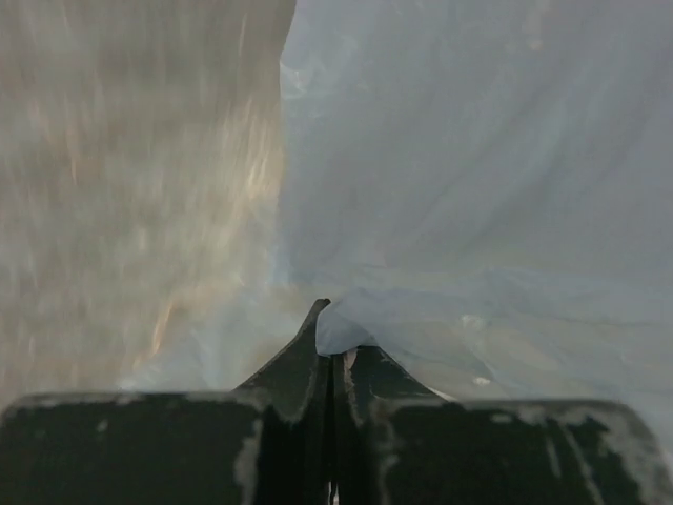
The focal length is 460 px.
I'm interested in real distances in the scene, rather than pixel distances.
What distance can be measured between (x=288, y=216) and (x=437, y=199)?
0.09 meters

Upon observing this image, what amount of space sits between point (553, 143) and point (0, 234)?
327mm

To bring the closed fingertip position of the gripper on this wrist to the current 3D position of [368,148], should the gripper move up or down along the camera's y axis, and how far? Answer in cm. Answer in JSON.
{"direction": "up", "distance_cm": 7.6}

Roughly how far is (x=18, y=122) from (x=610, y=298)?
0.36 metres

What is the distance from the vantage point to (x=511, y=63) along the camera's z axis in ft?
0.79

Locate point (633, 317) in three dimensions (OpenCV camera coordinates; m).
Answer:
(0.187, 0.041, 0.282)

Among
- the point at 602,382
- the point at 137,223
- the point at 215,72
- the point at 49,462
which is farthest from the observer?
the point at 602,382

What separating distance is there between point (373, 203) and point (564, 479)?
0.777 feet

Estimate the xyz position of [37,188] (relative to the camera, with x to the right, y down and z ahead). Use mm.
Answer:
(-173, -37, 262)

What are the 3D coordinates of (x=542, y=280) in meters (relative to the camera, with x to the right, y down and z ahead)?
(0.126, 0.017, 0.278)

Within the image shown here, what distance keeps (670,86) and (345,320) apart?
244 mm

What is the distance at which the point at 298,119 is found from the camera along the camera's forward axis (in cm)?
24.5

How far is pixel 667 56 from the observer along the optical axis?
0.24 metres

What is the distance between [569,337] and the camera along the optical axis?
0.29 metres

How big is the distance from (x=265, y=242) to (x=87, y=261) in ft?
0.36

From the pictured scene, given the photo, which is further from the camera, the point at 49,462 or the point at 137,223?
the point at 137,223

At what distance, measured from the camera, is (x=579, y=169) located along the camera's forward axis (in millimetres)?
259

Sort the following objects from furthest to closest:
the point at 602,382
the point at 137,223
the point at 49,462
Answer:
the point at 602,382 → the point at 137,223 → the point at 49,462

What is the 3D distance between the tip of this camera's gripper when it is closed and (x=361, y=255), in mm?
126

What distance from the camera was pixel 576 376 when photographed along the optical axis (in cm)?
29.3

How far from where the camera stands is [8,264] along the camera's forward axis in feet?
0.90

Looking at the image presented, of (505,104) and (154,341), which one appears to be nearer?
(505,104)

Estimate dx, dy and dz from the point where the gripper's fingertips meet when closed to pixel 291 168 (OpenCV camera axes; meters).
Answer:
(-0.024, -0.066, 0.107)

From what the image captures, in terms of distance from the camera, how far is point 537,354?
0.29 meters

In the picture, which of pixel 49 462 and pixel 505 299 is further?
pixel 505 299

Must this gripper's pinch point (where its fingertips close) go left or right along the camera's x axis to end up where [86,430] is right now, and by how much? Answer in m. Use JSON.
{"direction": "left", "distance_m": 0.017}

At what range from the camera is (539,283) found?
27.8 cm
